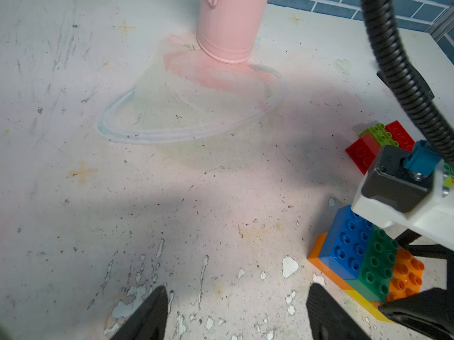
If you stood in front of the camera facing into its lens, which hand would be on the side of the blue brick at 344,249: right or left?
Answer: Left
Suppose the gripper picks items starting from the bottom of the frame and working up. Which of the green brick at 369,284 or the pink cup does it pick first?
Answer: The green brick
If the arm must grab whichever item is horizontally nearer the right edge of the image, which does it take, the green brick at 369,284 or the pink cup?
Answer: The green brick
An arm moving in from the image's left side grabs the first object it reaches horizontally. Which is it, the blue brick at 344,249 or the pink cup?
Answer: The pink cup
Discarding the one that sits lower in the picture, which of the pink cup or the blue brick at 344,249 is kept?
Answer: The pink cup
